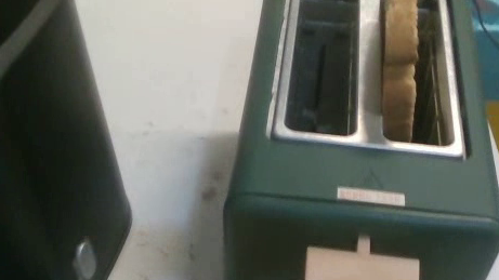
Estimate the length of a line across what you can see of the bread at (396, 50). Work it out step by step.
Actual span ≈ 1.5 cm
Endpoints: (384, 50), (417, 50)
Span in pixels = 417 − 384 = 33 px
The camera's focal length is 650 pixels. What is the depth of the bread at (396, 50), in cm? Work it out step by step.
Distance = focal length × actual span ÷ span in pixels = 650 × 1.5 ÷ 33 = 29.5 cm
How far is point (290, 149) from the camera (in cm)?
30.2
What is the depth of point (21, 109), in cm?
30.4
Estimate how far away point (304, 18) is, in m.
0.40
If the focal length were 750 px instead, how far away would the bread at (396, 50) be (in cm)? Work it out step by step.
Distance = focal length × actual span ÷ span in pixels = 750 × 1.5 ÷ 33 = 34.1 cm
